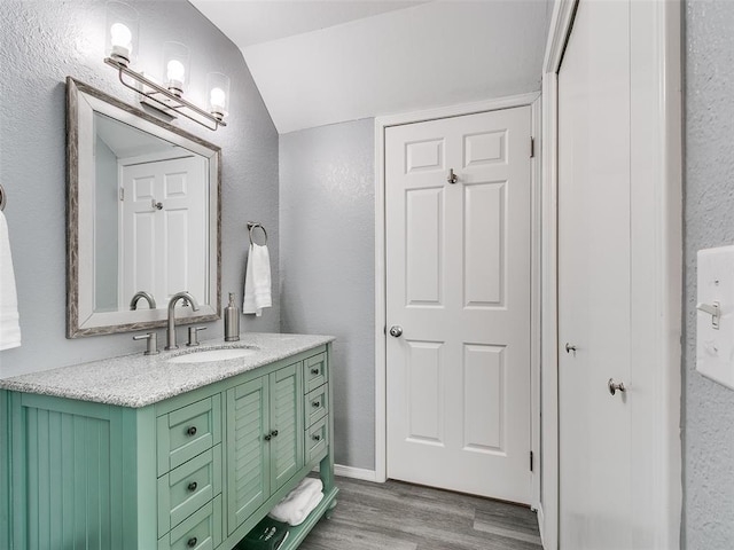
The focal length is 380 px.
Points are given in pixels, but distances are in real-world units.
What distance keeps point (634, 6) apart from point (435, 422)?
6.43 feet

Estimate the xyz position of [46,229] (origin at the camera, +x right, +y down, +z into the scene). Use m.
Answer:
(-1.03, -0.15, 1.23)

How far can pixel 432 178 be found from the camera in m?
2.10

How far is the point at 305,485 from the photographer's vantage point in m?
1.79

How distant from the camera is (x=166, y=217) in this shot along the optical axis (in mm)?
1674

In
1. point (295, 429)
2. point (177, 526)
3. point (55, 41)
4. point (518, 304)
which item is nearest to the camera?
point (177, 526)

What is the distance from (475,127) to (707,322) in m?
1.86

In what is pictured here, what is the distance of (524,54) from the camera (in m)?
1.83

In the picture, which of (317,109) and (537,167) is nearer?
(537,167)

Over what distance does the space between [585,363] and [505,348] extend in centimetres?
88

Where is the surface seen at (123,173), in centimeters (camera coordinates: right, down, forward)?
(-95, -39, 147)

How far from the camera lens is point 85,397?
0.98 meters

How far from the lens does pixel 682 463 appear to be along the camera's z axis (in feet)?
1.46

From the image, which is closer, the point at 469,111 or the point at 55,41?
the point at 55,41

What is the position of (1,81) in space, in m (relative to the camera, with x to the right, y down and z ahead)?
(-1.07, -0.57, 1.12)

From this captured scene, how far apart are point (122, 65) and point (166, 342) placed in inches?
42.1

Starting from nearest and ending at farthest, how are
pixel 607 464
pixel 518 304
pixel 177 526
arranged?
pixel 607 464 → pixel 177 526 → pixel 518 304

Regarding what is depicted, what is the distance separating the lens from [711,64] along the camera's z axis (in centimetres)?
39

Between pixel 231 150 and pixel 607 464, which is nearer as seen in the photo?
pixel 607 464

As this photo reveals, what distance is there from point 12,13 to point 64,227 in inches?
25.2

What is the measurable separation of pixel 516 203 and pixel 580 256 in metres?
0.85

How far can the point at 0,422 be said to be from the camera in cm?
112

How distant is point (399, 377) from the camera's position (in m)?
2.19
